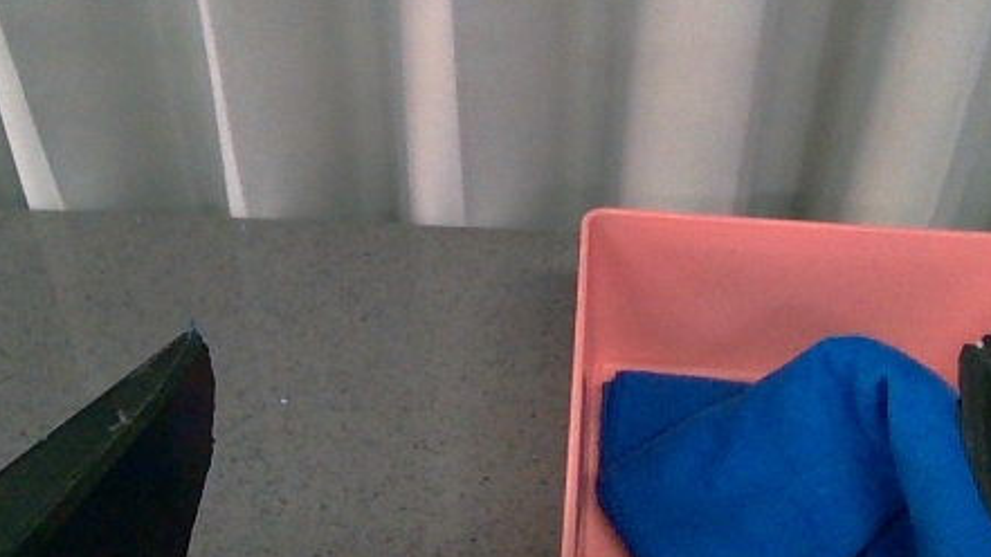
Tell me whether the hand should shift up or down, as the wrist camera sees it, to point at the blue towel at (738, 490). Answer in JSON.
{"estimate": "down"}
Which way is the pink bin at (713, 295), left or right of the gripper jaws? Answer in JSON.
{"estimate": "right"}
Give me the side offset to the blue towel at (738, 490), measured from the fingertips. Measure in inches. Answer in JSON. Use signs: + is right.
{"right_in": 4.0}
How far ahead of the fingertips is the blue towel at (738, 490), measured along the gripper's pointing direction? Measure in inches. Answer in JSON.
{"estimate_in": 8.0}
Approach-axis distance from fingertips to the pink bin at (713, 295), please. Measure in inches. Answer in JSON.
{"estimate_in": 13.0}
